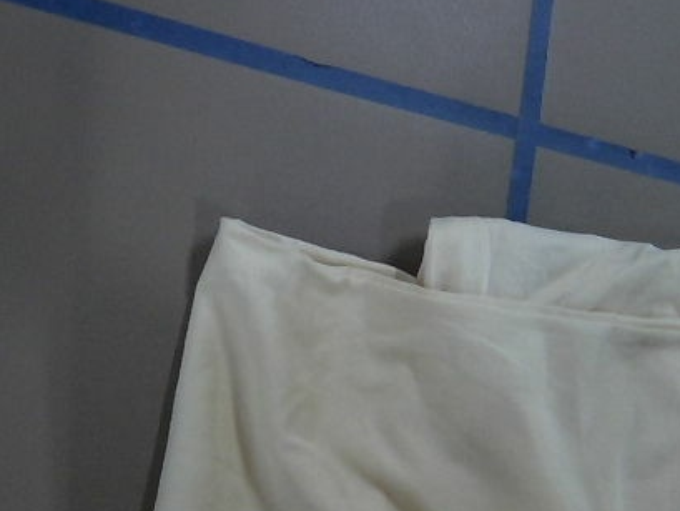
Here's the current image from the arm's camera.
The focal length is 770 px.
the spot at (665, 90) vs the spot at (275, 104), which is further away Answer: spot at (665, 90)
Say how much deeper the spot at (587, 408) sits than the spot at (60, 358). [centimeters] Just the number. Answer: 5.2
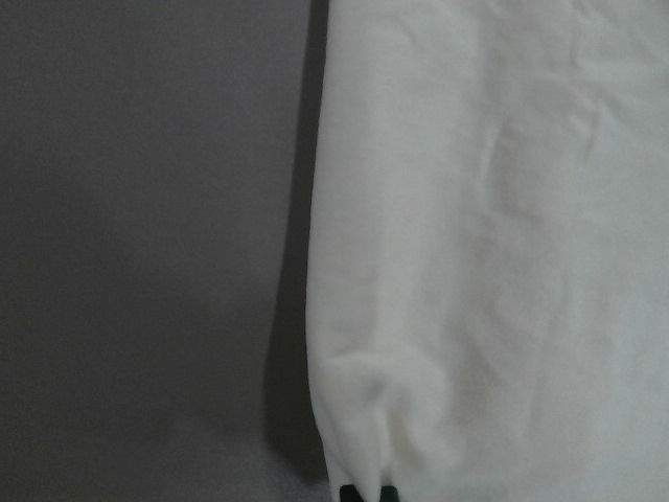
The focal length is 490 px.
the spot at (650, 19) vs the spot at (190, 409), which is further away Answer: spot at (650, 19)
